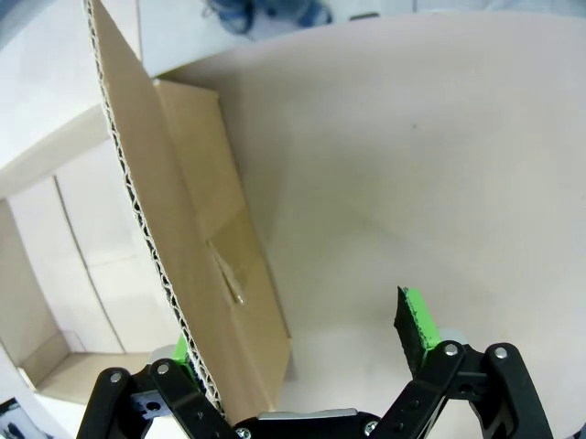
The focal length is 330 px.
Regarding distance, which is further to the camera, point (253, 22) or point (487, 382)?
point (253, 22)

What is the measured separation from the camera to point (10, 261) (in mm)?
335

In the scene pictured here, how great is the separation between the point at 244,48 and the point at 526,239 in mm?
306

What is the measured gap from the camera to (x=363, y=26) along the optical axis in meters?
0.234

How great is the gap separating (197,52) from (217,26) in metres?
0.029

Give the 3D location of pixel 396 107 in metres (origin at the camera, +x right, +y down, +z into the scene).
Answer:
(0.083, -0.095, 0.249)

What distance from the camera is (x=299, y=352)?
0.330 metres

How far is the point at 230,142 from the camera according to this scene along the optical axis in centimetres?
27.8

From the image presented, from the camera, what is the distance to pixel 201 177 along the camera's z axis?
20.9cm

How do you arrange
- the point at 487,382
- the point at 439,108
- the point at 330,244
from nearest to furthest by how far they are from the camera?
the point at 487,382 < the point at 439,108 < the point at 330,244

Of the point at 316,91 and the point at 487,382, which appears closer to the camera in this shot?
the point at 487,382

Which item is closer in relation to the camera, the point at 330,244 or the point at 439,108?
the point at 439,108

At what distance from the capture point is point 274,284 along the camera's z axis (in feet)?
1.022

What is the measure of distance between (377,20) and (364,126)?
0.301 ft

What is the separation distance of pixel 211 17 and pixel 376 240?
245mm

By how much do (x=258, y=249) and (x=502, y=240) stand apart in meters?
0.223

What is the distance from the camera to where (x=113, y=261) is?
336mm

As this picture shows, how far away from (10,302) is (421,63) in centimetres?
53.6

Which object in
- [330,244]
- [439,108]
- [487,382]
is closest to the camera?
[487,382]

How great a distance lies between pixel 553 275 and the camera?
0.262 meters

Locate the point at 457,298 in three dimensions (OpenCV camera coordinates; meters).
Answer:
(0.155, 0.069, 0.286)

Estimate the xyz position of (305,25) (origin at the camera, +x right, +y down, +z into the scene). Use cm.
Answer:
(0.9, -16.5, 24.1)

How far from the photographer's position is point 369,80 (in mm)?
247
